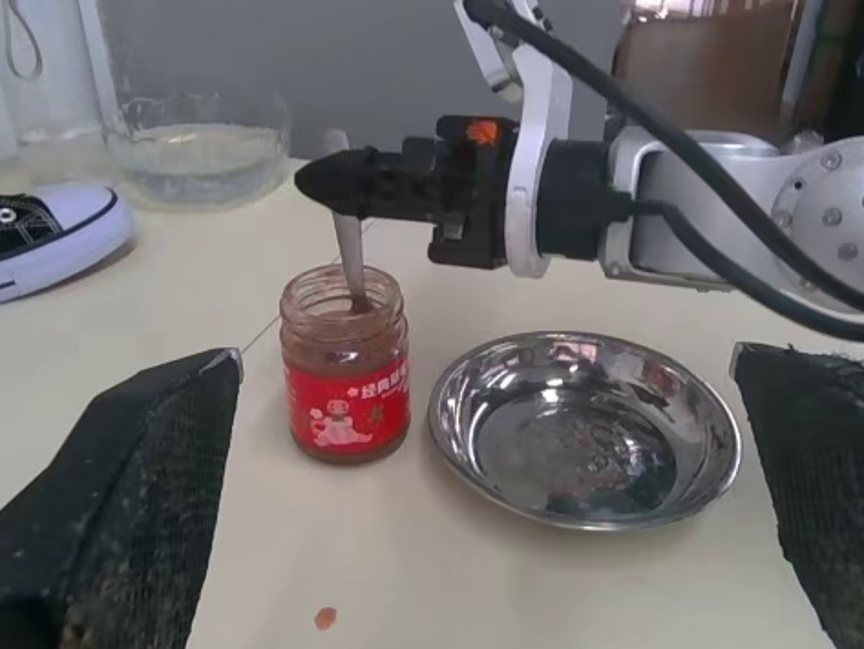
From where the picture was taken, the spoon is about 30.7 cm away.
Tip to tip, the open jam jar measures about 9.0 cm.
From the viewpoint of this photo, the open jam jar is 31.1 cm away.
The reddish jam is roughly 5.3 cm across.
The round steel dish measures 14.0 cm across.
